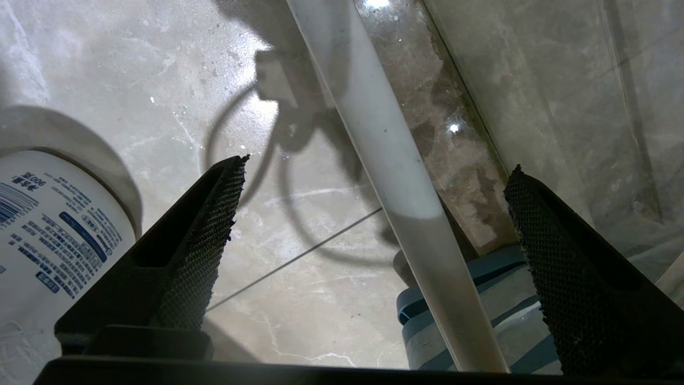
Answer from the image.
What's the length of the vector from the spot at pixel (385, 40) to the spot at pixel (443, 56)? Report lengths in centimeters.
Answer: Approximately 3.1cm.
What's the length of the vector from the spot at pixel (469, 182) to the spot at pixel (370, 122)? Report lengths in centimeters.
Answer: Approximately 12.7cm.
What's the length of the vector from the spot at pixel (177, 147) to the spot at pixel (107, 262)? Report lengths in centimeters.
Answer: Approximately 8.4cm.
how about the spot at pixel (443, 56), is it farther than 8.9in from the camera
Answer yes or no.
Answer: No.
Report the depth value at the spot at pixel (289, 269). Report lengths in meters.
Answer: Approximately 0.281m.
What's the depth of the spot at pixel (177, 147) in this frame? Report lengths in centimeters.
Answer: Approximately 22.9cm.
